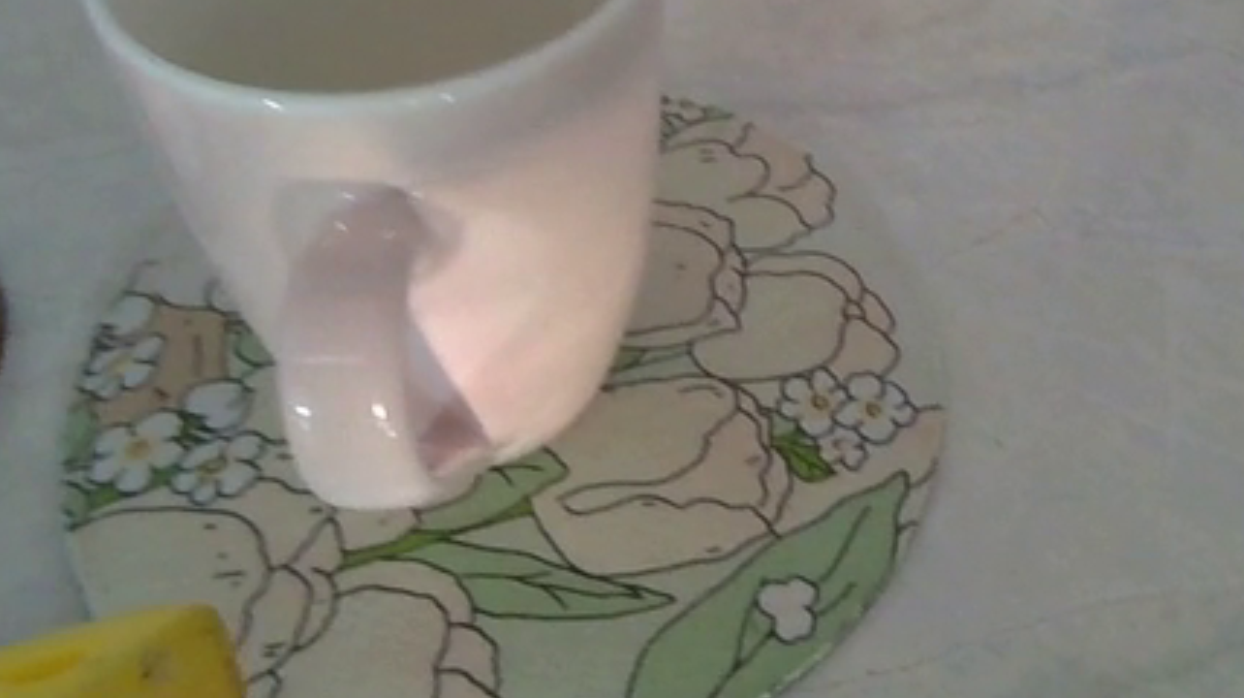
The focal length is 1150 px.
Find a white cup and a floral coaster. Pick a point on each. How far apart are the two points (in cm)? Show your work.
White cup: at (376, 21), depth ≈ 20.7 cm
Floral coaster: at (640, 577), depth ≈ 20.9 cm
Offset across the image ≈ 11.2 cm
Depth offset = 20.9 - 20.7 = 0.2 cm
Distance = √(offset across the image² + depth offset²) = √(11.2² + 0.2²) = 11.2 cm
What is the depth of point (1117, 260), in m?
0.276
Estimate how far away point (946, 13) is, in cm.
34.6
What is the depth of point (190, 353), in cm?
23.8
